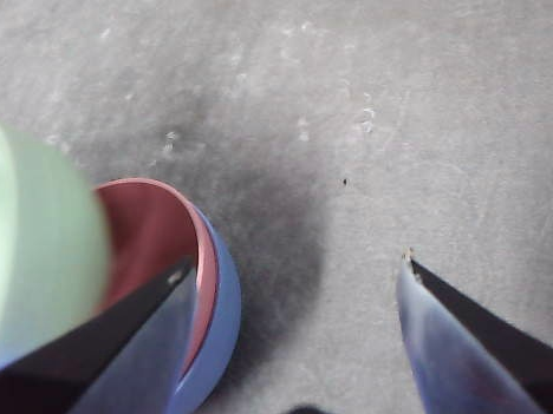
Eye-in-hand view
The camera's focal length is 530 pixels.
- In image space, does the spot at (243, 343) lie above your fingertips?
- No.
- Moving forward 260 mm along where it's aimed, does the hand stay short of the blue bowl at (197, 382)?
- no
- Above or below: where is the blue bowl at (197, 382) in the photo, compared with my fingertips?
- The blue bowl at (197, 382) appears below the fingertips in the photo.
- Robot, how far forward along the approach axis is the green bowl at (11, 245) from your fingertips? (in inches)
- Roughly 3.9 in.
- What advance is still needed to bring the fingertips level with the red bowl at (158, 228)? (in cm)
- About 20.6 cm along the axis.
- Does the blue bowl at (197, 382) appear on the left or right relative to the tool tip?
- left
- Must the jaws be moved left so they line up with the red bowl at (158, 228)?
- yes
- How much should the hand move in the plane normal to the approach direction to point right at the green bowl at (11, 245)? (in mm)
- The gripper should go 123 mm left and 42 mm down.
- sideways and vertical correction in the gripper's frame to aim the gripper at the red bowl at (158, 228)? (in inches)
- To center the red bowl at (158, 228) on the tool axis, the gripper moves 3.6 in left and 3.6 in down.
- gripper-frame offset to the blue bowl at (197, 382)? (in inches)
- Measured from the fingertips in the gripper frame, the blue bowl at (197, 382) lies 2.0 in left, 5.0 in down and 4.3 in forward.
